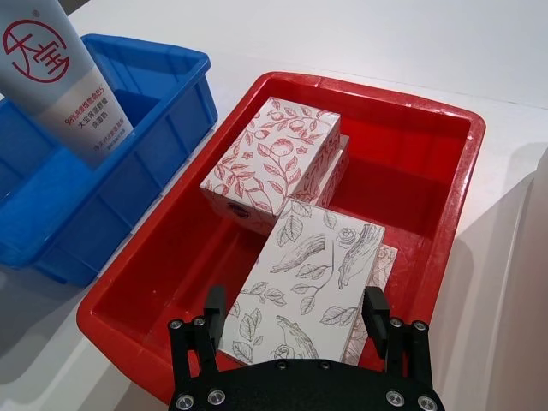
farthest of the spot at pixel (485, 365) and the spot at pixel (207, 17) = spot at pixel (207, 17)
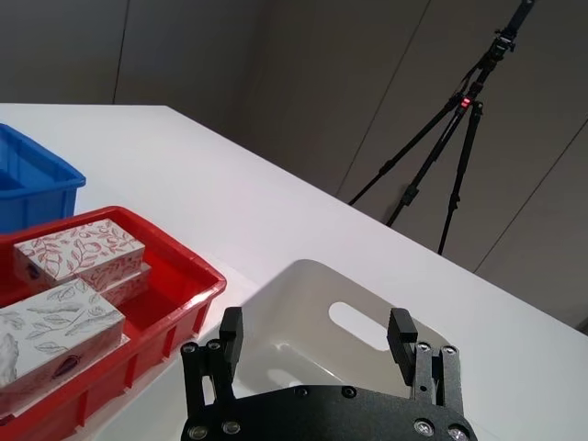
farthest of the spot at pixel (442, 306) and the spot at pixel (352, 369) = spot at pixel (442, 306)
